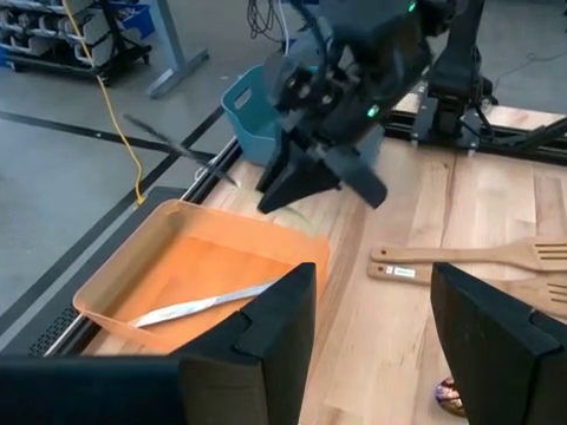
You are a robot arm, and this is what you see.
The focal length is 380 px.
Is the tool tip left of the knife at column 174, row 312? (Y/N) N
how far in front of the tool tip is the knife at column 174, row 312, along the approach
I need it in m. Roughly 0.314 meters ahead of the tips.
